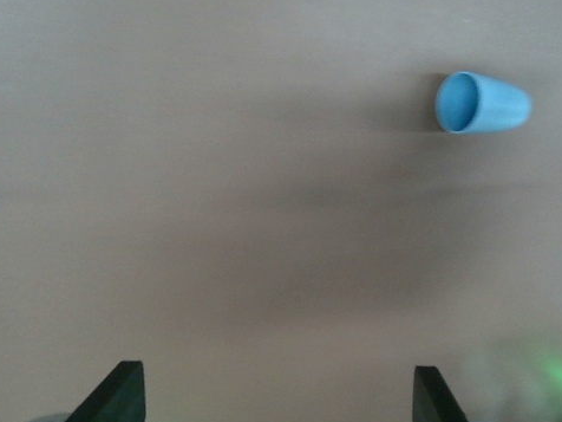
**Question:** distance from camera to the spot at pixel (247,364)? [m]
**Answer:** 0.655 m

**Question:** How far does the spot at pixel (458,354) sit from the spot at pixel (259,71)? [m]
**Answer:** 0.581 m

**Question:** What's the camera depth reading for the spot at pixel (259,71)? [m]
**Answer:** 0.538 m

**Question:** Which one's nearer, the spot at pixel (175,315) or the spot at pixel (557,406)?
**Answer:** the spot at pixel (175,315)

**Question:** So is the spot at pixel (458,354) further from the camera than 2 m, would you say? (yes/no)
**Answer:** no

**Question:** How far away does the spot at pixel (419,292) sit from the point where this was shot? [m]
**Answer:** 0.707 m

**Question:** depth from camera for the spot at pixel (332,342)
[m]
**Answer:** 0.687 m

